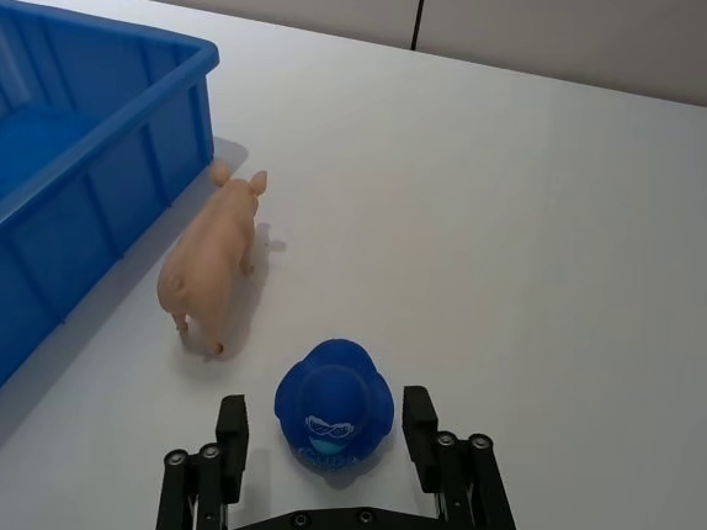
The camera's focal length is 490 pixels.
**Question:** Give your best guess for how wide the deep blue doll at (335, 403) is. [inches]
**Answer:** 1.7 inches.

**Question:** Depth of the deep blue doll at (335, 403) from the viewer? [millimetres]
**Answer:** 162 millimetres.

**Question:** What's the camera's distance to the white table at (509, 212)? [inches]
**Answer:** 11.8 inches.

